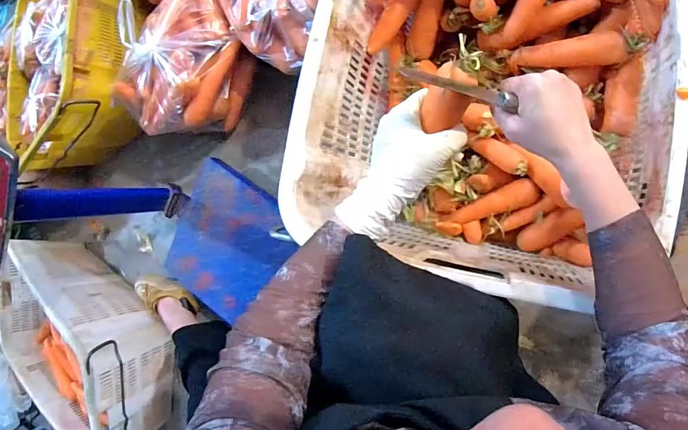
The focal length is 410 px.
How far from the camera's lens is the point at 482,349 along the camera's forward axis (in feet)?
1.184

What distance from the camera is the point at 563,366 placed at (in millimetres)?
680

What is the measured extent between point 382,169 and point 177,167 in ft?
2.542

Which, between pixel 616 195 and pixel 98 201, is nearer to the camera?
pixel 616 195

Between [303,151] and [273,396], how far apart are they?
0.287 m

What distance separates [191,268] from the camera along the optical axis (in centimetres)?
87.1

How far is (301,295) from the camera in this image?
36.8 centimetres

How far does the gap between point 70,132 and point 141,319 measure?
46.8 centimetres

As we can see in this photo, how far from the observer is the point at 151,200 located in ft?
2.879

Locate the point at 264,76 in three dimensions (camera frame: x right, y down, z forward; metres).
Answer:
(-0.185, -0.308, 0.869)

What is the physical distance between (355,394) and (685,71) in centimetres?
50.3

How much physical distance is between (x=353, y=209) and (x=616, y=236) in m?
0.249

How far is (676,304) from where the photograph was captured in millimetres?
286

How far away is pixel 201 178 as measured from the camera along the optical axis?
846mm

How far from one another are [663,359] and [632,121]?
1.207ft

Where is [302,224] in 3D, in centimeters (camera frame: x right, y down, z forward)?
(-5.1, 1.2, 49.1)

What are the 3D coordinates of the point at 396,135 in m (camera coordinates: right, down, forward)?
(0.050, -0.076, 0.381)

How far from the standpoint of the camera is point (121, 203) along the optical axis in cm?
88.2

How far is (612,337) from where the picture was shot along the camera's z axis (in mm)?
327
